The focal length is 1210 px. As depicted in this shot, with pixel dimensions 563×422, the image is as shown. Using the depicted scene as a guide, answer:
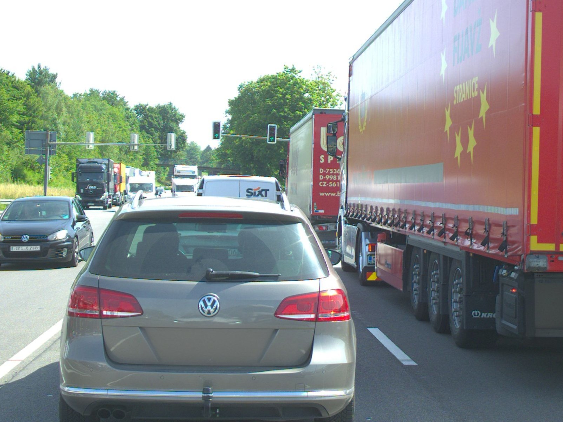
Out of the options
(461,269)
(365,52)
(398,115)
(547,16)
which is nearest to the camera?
(547,16)

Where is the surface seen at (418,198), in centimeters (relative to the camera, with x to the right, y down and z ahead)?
(167, -15, 1475)

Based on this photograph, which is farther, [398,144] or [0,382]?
[398,144]

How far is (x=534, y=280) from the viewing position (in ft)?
29.5

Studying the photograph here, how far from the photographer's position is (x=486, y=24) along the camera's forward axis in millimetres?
10813

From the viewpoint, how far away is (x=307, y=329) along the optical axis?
6511 mm

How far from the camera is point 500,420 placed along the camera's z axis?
8184mm

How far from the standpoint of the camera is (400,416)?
826cm

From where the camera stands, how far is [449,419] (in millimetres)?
8159

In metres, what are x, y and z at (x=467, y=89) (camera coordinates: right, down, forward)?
(1.78, -1.16, 11.57)

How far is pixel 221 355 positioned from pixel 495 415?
8.99 feet

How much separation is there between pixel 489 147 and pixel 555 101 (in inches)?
64.3

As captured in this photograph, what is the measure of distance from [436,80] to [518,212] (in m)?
4.42

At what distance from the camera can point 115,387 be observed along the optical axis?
20.7 feet

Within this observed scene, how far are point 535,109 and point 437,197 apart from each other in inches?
174

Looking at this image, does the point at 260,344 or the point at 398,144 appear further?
the point at 398,144

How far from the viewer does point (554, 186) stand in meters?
8.85

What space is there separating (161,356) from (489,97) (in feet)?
17.2

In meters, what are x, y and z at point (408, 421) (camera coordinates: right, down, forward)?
(0.86, 1.41, 8.13)

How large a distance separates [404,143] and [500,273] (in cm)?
483

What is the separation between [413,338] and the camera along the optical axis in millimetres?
12915

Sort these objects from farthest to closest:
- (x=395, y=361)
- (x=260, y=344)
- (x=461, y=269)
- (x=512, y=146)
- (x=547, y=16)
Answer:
1. (x=461, y=269)
2. (x=395, y=361)
3. (x=512, y=146)
4. (x=547, y=16)
5. (x=260, y=344)
